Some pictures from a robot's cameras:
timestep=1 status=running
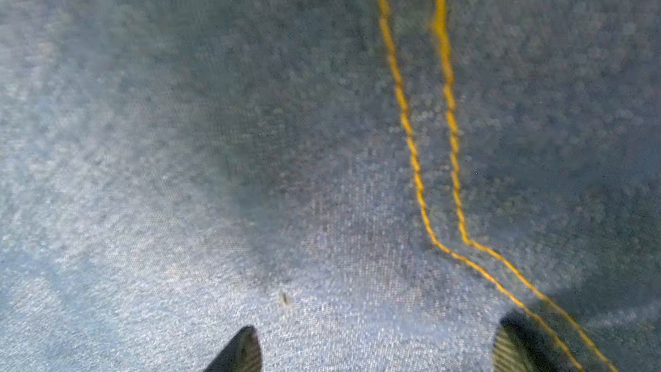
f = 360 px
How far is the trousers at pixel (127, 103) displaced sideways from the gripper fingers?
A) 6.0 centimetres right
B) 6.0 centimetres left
B
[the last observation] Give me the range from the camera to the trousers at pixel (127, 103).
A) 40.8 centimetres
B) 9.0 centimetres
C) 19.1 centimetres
B
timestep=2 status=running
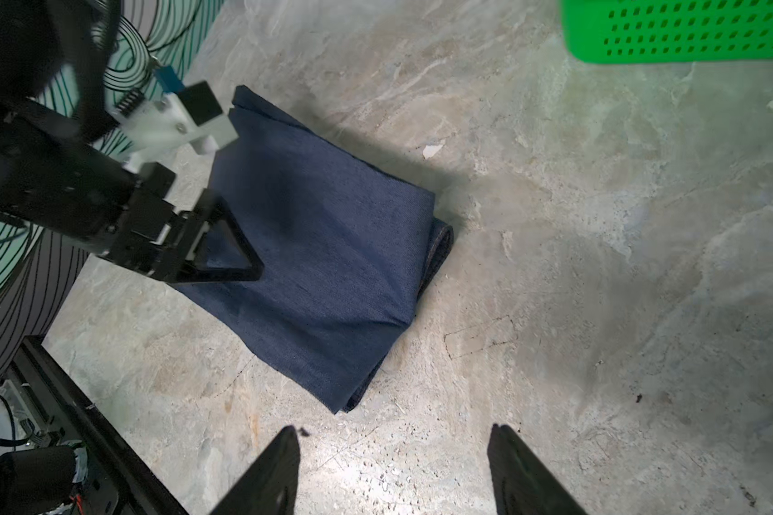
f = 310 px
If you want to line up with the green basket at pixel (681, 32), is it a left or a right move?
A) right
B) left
A
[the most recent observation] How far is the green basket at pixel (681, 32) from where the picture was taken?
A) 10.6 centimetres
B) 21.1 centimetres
B
